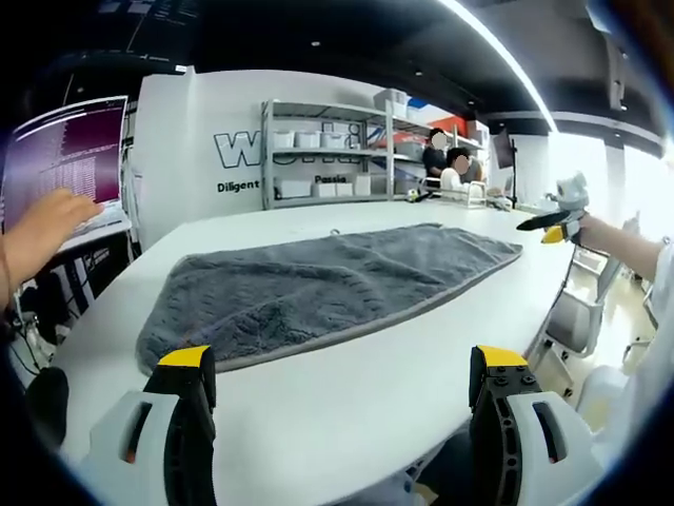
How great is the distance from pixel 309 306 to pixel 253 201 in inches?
107.86

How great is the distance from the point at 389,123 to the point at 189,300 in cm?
294.1

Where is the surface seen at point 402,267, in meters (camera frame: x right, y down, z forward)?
(0.089, 0.021, 0.312)

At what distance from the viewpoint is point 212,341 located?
0.17 m

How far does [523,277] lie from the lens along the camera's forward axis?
286 mm

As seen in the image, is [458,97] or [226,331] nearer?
[226,331]

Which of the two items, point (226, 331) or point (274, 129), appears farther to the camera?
point (274, 129)

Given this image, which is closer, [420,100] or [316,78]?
[316,78]

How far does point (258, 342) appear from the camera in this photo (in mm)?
174

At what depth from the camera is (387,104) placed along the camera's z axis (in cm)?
240.1

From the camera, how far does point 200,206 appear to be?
2.33m

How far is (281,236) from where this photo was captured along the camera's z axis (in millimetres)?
566

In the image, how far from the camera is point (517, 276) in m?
0.29

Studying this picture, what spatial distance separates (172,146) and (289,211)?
6.750ft

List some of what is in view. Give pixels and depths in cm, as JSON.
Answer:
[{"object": "grey plush rectangular towel", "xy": [326, 284], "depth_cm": 27.9}, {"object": "white tabletop", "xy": [347, 390], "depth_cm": 13.6}]

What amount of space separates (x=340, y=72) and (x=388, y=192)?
1.98m

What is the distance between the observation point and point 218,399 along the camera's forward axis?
4.58 inches

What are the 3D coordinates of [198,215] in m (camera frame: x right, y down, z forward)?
(-1.769, -0.463, 2.345)
